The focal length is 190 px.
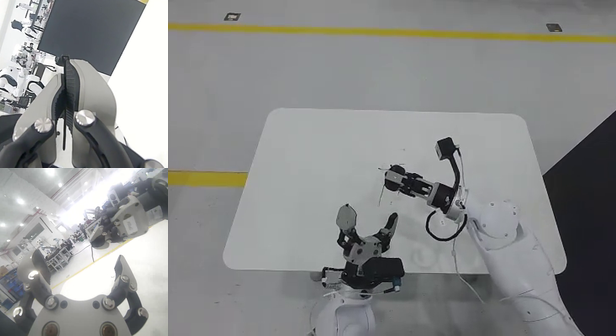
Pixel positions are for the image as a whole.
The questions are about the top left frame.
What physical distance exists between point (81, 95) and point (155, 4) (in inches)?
20.66

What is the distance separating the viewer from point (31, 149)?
7.9 centimetres

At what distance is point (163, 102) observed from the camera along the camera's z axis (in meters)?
0.403

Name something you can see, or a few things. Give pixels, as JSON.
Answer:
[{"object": "zip tie", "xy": [64, 132]}]

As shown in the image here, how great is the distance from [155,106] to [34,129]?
38.0 centimetres

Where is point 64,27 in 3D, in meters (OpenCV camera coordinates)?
(-0.139, -0.487, 1.588)

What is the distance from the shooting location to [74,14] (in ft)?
5.052

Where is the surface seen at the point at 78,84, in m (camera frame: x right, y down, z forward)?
(-0.002, 0.000, 0.109)

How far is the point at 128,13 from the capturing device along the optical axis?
1.574m

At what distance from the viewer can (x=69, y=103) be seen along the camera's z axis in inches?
4.86

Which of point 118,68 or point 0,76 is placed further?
point 0,76

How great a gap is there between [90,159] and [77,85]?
0.041m

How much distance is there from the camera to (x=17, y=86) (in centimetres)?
303.8

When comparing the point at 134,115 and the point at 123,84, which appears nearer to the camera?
the point at 134,115

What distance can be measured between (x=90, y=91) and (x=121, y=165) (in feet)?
0.136

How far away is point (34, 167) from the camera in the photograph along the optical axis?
85 mm

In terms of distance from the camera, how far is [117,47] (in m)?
1.727

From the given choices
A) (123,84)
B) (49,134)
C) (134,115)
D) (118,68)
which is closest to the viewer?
(49,134)
